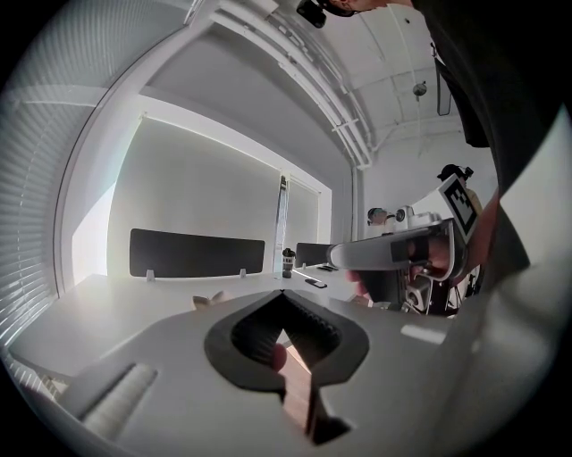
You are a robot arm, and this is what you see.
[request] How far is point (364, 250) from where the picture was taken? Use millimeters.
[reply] The z-distance from the camera to point (364, 250) is 114 mm.
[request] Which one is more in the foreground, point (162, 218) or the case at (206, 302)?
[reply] Looking at point (162, 218) and the case at (206, 302), what sits nearer the lens is the case at (206, 302).
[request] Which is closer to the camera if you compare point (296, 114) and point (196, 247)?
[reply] Depth-wise, of point (296, 114) and point (196, 247), the nearer is point (196, 247).
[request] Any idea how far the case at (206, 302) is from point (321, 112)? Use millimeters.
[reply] The case at (206, 302) and point (321, 112) sit about 2890 mm from each other.
